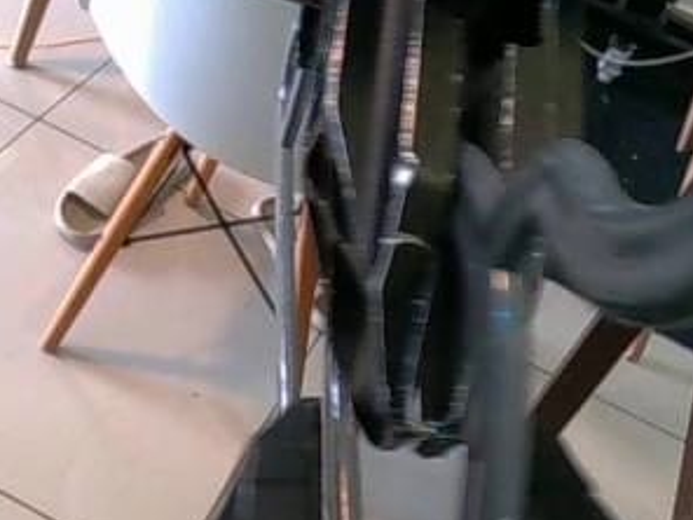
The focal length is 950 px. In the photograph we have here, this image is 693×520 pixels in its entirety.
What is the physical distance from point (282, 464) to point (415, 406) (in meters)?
0.016

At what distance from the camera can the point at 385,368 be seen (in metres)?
0.095

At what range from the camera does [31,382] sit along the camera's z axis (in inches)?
44.97

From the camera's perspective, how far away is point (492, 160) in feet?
0.294

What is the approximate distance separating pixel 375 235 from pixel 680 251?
3.7 cm

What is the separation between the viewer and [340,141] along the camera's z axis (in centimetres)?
10.3

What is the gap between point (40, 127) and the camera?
4.844 ft

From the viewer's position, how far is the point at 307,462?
8.5cm

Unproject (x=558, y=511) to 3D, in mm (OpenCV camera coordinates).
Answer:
(17, 21, 78)

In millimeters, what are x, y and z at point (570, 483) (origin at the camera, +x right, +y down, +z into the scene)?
(19, 19, 81)

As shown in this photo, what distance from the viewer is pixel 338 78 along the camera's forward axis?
10.6 cm

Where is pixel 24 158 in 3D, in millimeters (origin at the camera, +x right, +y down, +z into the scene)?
(-487, -154, 1425)

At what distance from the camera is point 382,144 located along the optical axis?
99 millimetres

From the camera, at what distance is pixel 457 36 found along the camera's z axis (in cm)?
10.6
